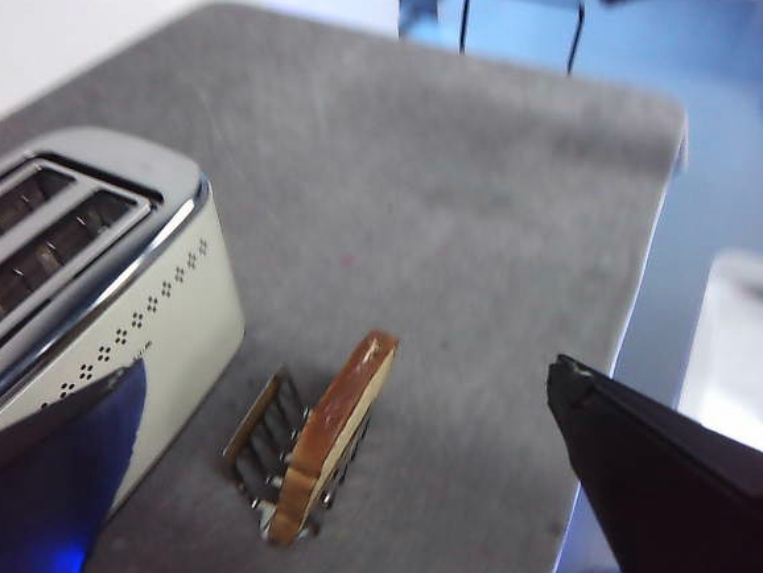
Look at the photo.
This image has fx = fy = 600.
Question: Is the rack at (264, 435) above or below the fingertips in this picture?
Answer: below

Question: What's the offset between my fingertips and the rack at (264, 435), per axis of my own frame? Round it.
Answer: left 0.07 metres, down 0.22 metres, forward 0.27 metres

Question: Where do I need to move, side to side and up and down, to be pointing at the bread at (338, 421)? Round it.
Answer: left 0.01 metres, down 0.11 metres

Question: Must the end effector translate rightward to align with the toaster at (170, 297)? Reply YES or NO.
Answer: NO

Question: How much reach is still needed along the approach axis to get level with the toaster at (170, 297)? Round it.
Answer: around 0.23 metres

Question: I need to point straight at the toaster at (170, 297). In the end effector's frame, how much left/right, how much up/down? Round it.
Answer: left 0.11 metres, down 0.08 metres

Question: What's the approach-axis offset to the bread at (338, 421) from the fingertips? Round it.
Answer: around 0.14 metres

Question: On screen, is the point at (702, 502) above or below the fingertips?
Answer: below

